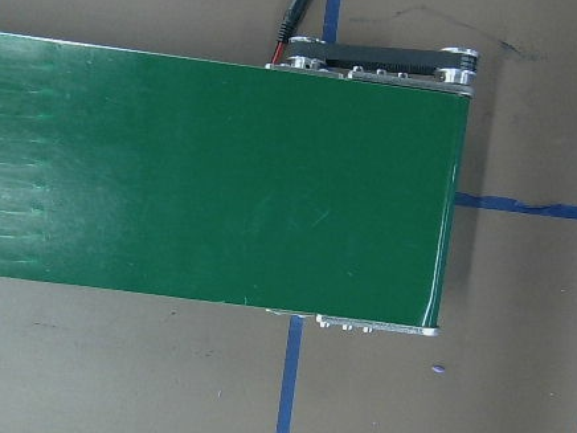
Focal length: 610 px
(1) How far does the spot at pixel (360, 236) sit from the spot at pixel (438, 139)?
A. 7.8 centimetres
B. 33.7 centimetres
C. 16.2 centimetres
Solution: A. 7.8 centimetres
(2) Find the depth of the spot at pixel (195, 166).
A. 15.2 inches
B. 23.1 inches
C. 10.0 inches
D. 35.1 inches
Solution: A. 15.2 inches
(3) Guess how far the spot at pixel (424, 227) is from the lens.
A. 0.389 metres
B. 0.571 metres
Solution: A. 0.389 metres
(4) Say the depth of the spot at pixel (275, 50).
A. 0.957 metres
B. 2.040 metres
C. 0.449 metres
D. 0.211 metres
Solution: C. 0.449 metres
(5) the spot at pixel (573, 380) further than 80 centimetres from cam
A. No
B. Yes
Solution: A. No
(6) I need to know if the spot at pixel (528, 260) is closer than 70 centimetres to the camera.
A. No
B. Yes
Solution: B. Yes
